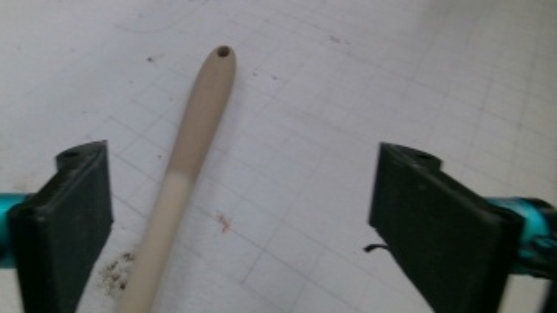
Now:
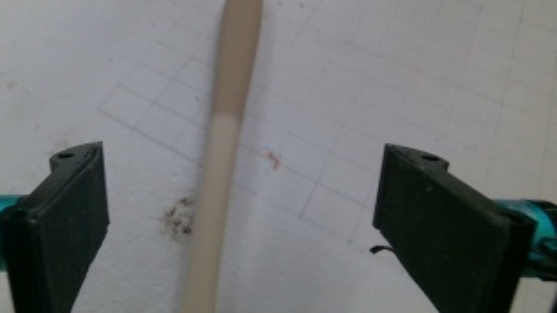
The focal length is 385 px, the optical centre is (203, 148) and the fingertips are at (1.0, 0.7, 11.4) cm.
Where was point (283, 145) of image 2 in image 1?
[235, 209]
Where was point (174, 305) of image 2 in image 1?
out of view
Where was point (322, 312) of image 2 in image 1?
out of view
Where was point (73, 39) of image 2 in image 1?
[53, 90]
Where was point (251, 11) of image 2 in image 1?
[223, 78]
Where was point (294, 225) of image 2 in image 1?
[234, 291]
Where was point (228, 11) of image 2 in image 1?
[201, 76]
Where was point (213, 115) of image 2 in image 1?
[168, 172]
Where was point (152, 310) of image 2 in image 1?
out of view
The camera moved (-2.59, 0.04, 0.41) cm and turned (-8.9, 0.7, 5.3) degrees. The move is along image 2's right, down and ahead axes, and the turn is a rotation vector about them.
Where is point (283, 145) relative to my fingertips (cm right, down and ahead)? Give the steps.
In image 1: (235, 209)
Lens distortion: small
Corrected for the turn = (235, 209) rotated by (8.9, -0.7, -5.3) degrees = (233, 146)
Parallax in x = 233 - 283 = -50 px
Pixels from centre = 233 - 203 = 30 px
Depth = (focal length * move right - pixels from centre * move ahead) / parallax = (385 * (-2.59) - 30 * 0.41) / (-50) = (-997.15 - 12.3) / (-50) = -1009.45 / (-50) = 20.2 cm
Right of the camera = (x - centre x) * depth / focal length = (283 - 203) * 20.2 / 385 = 4.2 cm
Down from the camera = (y - centre y) * depth / focal length = (145 - 148) * 20.2 / 385 = -0.2 cm
From the fingertips = (right, down, depth) - fingertips = (4.2, -0.2, 20.2) - (1.0, 0.7, 11.4) = (3.2, -0.9, 8.8) cm
Between the fingers? no
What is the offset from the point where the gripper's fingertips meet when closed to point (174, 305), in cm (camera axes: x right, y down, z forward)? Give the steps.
In image 1: out of view, so can't triangulate
Estimated depth ≈ 15.9 cm
Right of the camera = (x - centre x) * depth / focal length = (174 - 203) * 15.9 / 385 = -1.2 cm
Down from the camera = (y - centre y) * depth / focal length = (305 - 148) * 15.9 / 385 = 6.5 cm
From the fingertips = (right, down, depth) - fingertips = (-1.2, 6.5, 15.9) - (1.0, 0.7, 11.4) = (-2.2, 5.8, 4.5) cm
Between the fingers? no
